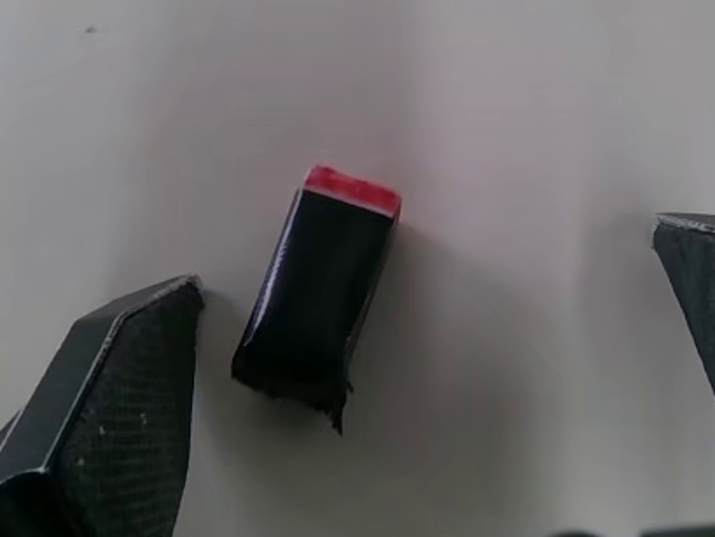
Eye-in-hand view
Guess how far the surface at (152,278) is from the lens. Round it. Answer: About 11 cm
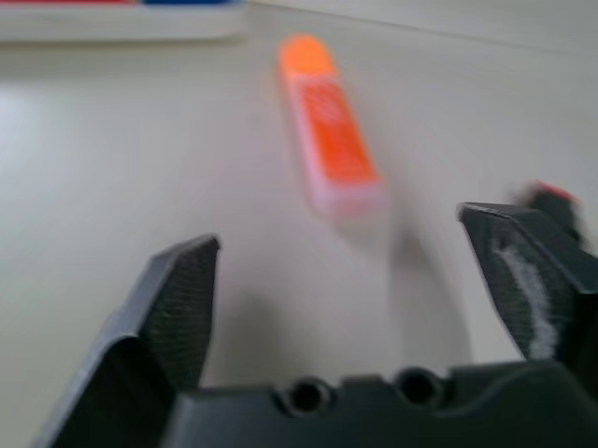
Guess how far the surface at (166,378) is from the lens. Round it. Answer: About 7 cm
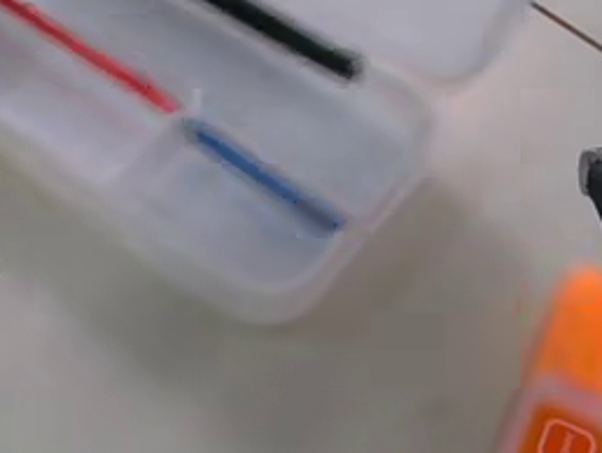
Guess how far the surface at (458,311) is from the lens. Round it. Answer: About 26 cm
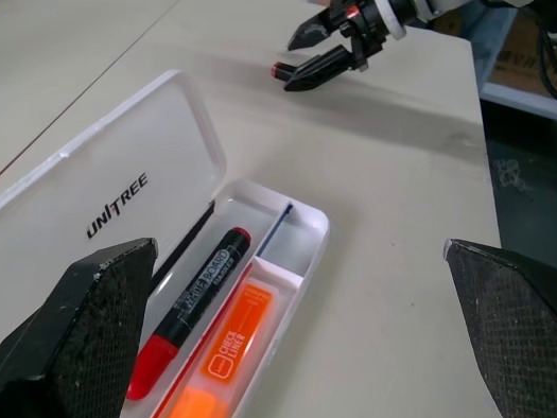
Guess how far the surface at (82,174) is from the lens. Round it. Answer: About 21 cm
